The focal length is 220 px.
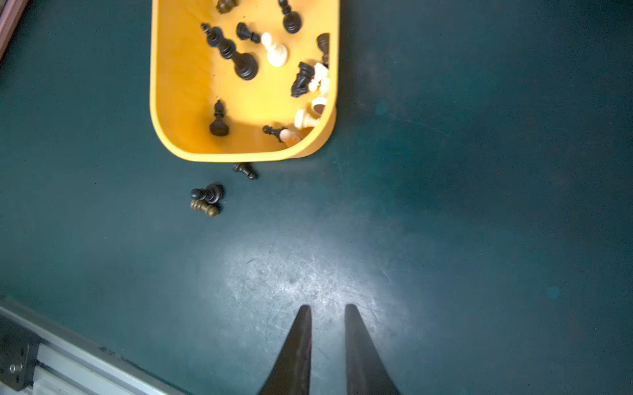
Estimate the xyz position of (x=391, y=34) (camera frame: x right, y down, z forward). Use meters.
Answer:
(0.073, -0.152, 0.224)

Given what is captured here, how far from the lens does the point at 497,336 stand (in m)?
0.198

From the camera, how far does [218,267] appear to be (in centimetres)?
25.7

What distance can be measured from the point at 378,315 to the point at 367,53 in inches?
9.78

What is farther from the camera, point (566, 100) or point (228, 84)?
point (228, 84)

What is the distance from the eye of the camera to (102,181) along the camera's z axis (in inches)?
11.71

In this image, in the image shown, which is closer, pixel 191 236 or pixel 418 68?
pixel 418 68

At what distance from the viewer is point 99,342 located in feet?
0.958

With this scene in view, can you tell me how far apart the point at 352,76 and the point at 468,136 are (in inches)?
4.91

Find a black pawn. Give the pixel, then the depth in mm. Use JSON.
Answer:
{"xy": [207, 194], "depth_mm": 246}

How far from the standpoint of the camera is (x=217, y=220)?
259 millimetres

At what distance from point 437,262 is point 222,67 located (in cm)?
30.1

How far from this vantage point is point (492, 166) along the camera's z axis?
0.202 metres

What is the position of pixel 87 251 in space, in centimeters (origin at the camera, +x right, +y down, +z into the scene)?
(-31.3, 7.2, 29.9)

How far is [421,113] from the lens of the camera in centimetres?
21.6

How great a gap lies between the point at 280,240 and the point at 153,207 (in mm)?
173

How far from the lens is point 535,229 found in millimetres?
194

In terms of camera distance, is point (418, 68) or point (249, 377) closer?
point (418, 68)
